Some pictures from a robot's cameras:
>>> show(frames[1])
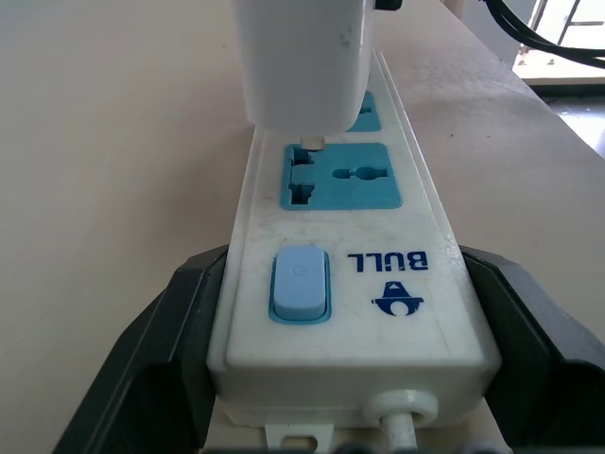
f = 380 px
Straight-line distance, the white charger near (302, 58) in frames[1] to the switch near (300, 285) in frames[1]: 1.8 in.
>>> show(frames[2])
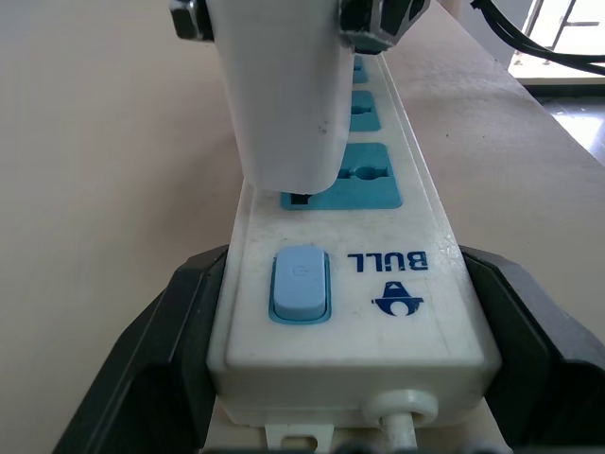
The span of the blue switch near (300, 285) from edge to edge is 0.5 in.
